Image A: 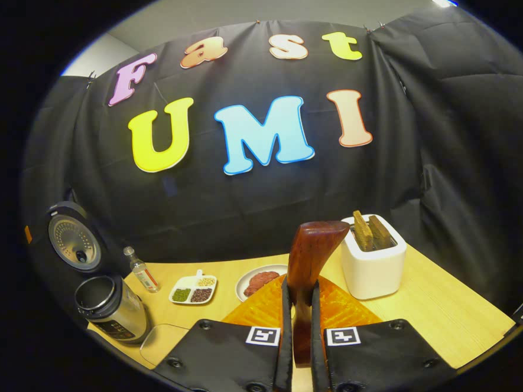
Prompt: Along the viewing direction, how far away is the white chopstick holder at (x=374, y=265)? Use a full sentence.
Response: Seen from the camera, the white chopstick holder at (x=374, y=265) lies at a depth of 29 centimeters.

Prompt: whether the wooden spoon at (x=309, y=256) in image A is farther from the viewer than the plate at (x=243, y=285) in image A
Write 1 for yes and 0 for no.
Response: 0

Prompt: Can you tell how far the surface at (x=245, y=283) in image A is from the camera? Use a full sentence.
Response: The surface at (x=245, y=283) in image A lies at roughly 54 centimeters from the camera.

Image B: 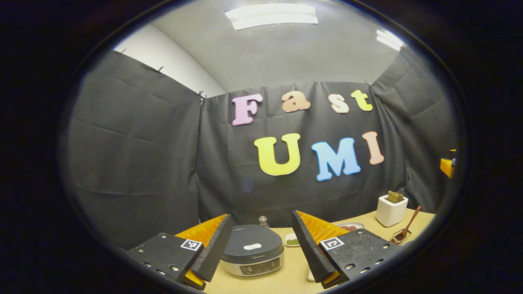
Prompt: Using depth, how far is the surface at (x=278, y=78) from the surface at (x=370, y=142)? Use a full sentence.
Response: The direct distance between the surface at (x=278, y=78) and the surface at (x=370, y=142) works out to 269 centimeters.

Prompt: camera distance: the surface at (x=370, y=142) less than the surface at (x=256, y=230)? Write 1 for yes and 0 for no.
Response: 0

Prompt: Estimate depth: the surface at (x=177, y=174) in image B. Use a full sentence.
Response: The estimated depth of the surface at (x=177, y=174) in image B from the camera is 86 centimeters.

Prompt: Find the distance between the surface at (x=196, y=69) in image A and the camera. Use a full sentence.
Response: The photo places the surface at (x=196, y=69) in image A at a depth of 68 centimeters.

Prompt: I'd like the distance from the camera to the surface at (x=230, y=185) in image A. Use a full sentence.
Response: In camera coordinates, the surface at (x=230, y=185) in image A has a depth of 76 centimeters.

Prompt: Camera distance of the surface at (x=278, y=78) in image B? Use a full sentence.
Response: In camera coordinates, the surface at (x=278, y=78) in image B has a depth of 269 centimeters.

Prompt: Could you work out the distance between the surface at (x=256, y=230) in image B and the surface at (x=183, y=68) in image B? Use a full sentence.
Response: The straight-line distance between the surface at (x=256, y=230) in image B and the surface at (x=183, y=68) in image B is 304 centimeters.

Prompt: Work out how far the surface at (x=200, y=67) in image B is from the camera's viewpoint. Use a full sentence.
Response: The estimated depth of the surface at (x=200, y=67) in image B from the camera is 232 centimeters.

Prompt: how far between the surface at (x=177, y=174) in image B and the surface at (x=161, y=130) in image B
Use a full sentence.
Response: The distance of the surface at (x=177, y=174) in image B from the surface at (x=161, y=130) in image B is about 43 centimeters.

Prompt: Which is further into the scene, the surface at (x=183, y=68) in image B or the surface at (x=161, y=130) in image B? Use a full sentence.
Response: When the surface at (x=183, y=68) in image B and the surface at (x=161, y=130) in image B are compared by camera distance, the farther is the surface at (x=183, y=68) in image B.

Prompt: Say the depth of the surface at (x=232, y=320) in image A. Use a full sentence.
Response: Seen from the camera, the surface at (x=232, y=320) in image A lies at a depth of 8 centimeters.

